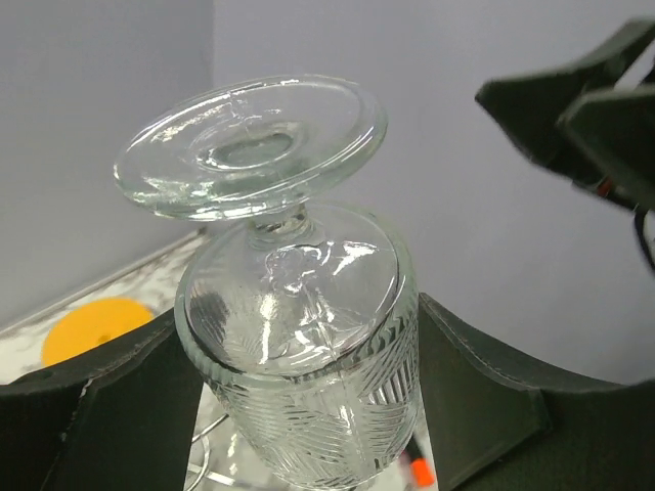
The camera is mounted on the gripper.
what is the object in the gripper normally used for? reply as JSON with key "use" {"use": "holding drinks or desserts for serving"}
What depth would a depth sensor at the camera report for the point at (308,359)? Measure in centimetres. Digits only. 9.0
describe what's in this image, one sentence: A gripper with dark pads holds a clear, patterned footed glass upside down above a light surface, with a yellow-orange round object at left, a plain grey background and a blurry dark gripper-like part at upper right.
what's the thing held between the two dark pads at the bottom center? upside-down clear footed glass
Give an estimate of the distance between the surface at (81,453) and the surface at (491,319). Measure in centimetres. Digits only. 76.0
